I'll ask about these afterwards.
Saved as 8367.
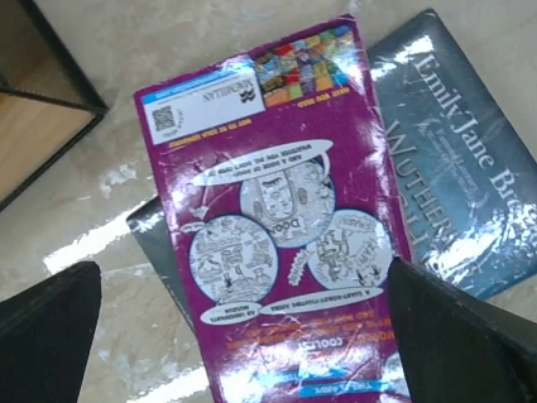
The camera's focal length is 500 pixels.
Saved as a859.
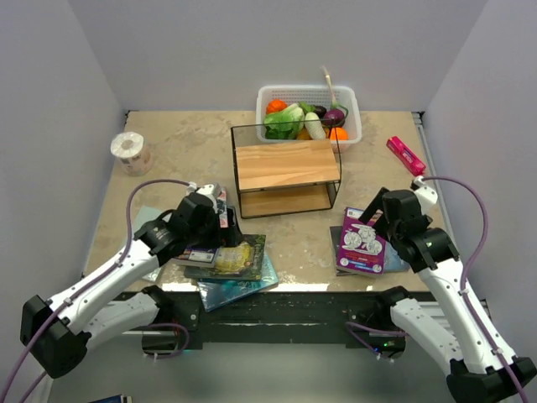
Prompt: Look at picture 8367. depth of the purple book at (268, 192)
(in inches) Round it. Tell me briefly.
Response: Estimated at 10 in.

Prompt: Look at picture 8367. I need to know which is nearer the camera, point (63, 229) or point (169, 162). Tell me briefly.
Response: Looks like point (169, 162).

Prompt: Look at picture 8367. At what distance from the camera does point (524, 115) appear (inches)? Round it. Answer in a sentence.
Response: Its depth is about 11 in.

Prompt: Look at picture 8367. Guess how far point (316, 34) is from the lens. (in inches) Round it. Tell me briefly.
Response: About 10 in from the camera.

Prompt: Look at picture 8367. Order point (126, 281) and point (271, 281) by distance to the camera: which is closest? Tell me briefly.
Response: Point (271, 281), I think.

